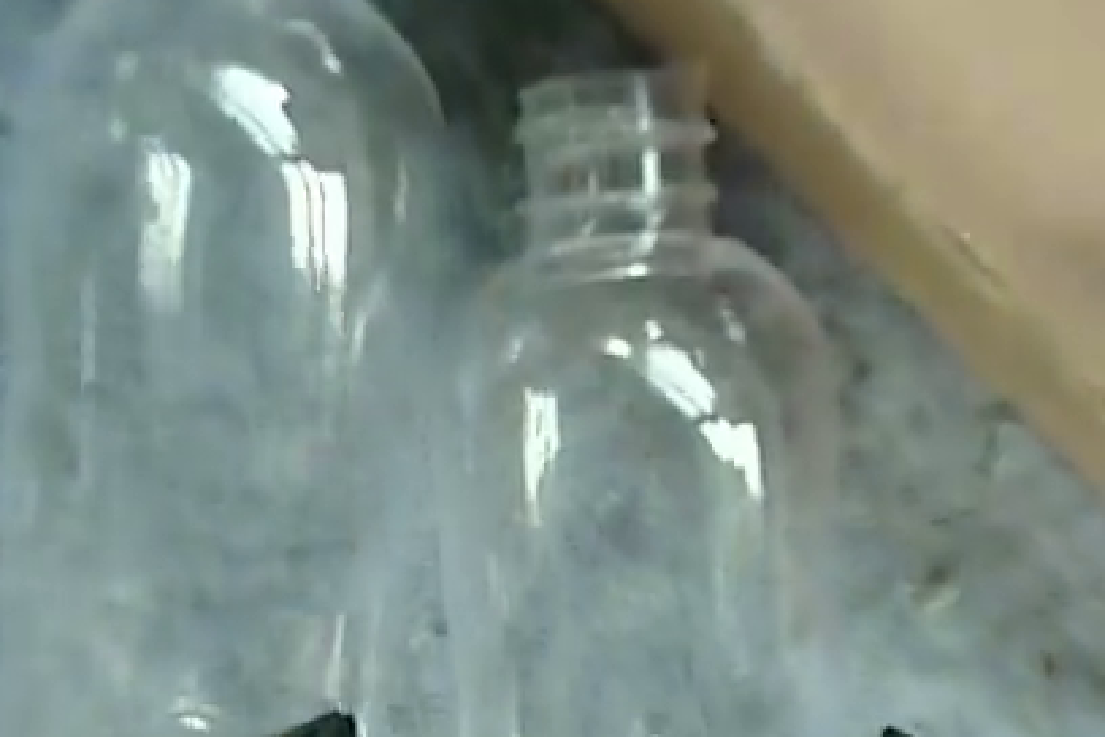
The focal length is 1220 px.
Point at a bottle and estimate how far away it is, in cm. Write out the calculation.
Position in the image: (228, 120)
Edge pixels: (10, 386), (412, 412)
Apparent size = √((412 − 10)² + (412 − 386)²) = 403 px
Real size ≈ 4.8 cm
Distance from the camera = focal length × real size ÷ apparent size = 1220 × 4.8 ÷ 403 = 14.5 cm
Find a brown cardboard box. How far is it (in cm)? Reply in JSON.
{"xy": [1035, 88], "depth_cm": 13.5}
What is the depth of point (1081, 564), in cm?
15.2
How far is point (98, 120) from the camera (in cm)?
13.8
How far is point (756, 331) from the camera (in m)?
0.145
